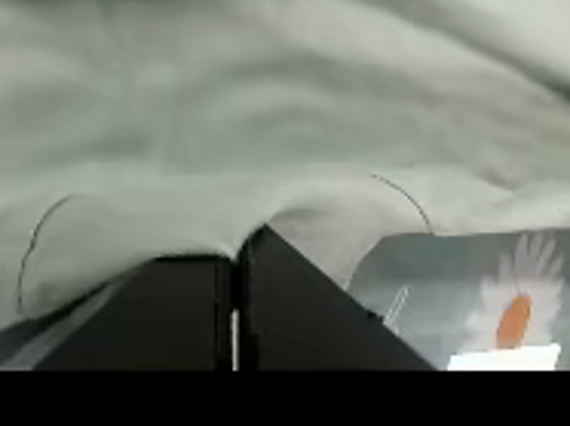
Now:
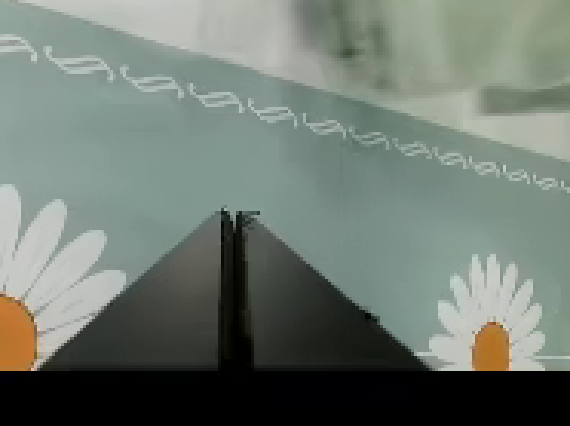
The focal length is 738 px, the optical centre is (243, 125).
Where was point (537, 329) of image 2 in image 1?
[554, 303]
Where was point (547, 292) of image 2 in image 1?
out of view
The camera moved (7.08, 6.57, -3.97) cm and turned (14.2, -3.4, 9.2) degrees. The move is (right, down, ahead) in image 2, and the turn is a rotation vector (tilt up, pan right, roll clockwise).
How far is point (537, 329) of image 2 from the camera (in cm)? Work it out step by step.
Same point in image 1: (554, 303)
Lens distortion: small
Without the rotation = (554, 303) rotated by (-14.2, 3.4, -9.2) degrees = (682, 456)
Parallax in x = 682 - 537 = 145 px
Pixels from centre = 682 - 243 = 439 px
Depth = (focal length * move right - pixels from centre * move ahead) / parallax = (738 * 7.08 - 439 * (-3.97)) / 145 = (5225.04 - (-1742.83)) / 145 = 6967.87 / 145 = 48.1 cm
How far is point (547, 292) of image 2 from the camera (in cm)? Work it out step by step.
Same point in image 1: out of view, so can't triangulate
Depth ~ 49.1 cm
